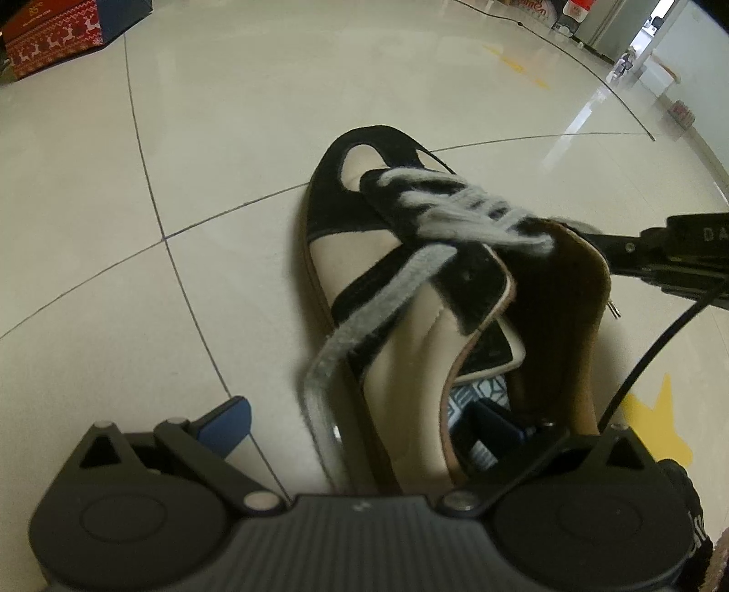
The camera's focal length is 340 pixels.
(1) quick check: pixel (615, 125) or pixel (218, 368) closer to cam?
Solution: Pixel (218, 368)
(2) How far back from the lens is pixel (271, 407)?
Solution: 16.4 cm
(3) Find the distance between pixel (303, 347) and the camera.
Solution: 17.9 cm
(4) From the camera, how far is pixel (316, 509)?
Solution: 5.7 cm
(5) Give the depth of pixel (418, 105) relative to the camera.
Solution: 30.0 cm
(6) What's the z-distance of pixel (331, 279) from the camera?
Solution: 14.8 cm
